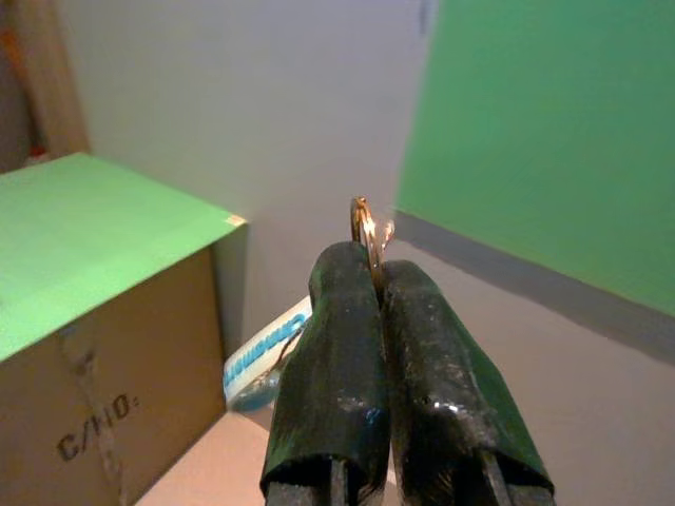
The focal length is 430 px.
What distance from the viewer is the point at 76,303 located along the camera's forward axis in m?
0.492

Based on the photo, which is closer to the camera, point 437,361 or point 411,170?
point 437,361

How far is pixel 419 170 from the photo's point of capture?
1.530 ft

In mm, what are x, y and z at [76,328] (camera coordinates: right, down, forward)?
(-328, 98, 521)

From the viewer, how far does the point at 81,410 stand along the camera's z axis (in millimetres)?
587

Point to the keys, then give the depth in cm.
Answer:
(364, 235), 10.4 cm

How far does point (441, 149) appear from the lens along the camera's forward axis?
444mm

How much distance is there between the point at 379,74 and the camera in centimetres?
45.4

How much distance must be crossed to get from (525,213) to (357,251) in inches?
15.27

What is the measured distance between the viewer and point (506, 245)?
453mm

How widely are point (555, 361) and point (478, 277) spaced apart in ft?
0.438

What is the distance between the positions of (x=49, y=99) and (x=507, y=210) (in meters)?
0.900

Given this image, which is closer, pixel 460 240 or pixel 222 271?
pixel 460 240

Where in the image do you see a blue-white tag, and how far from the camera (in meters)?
[265, 353], 0.115 meters

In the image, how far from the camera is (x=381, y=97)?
464 millimetres

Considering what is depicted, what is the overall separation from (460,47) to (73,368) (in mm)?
598

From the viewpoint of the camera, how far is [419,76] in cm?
43.0

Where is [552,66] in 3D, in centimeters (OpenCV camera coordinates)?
(18.7, -16.1, 36.5)

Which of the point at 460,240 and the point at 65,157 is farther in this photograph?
the point at 65,157
